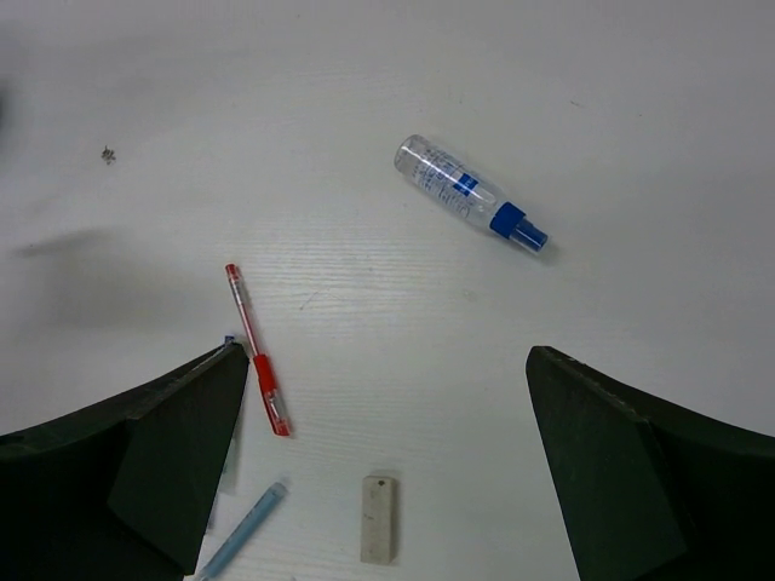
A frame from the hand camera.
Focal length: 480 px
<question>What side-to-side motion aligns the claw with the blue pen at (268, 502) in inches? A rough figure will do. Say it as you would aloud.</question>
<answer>left: three inches</answer>
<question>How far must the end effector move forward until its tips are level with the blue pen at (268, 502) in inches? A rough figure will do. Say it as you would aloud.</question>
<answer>one inch</answer>
